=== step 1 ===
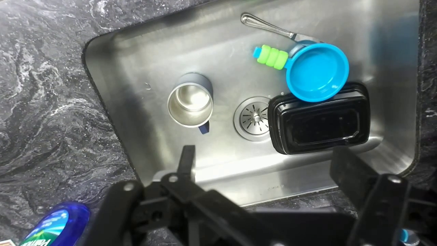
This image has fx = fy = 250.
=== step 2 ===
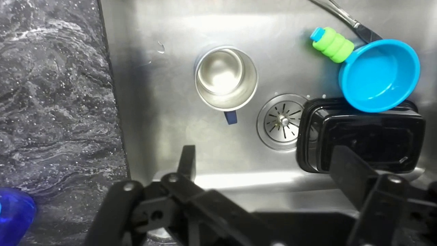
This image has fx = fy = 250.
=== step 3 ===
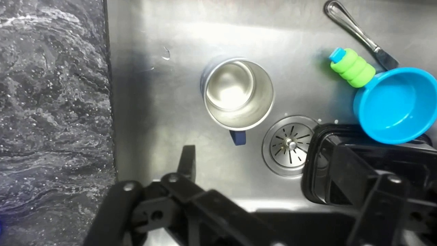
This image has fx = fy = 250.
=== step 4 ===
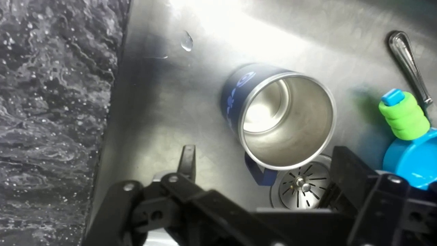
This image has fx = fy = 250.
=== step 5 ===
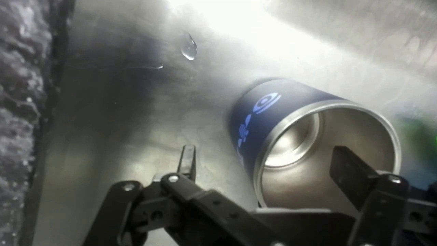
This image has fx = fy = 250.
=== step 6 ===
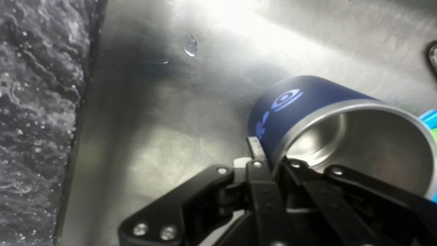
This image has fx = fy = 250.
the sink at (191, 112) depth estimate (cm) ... 26.0
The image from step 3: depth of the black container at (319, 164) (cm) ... 42.2
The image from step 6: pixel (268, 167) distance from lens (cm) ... 12.7
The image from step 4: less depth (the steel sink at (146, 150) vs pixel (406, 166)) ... steel sink at (146, 150)
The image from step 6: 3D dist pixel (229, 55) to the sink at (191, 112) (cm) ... 6.9
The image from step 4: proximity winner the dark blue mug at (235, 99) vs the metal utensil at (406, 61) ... dark blue mug
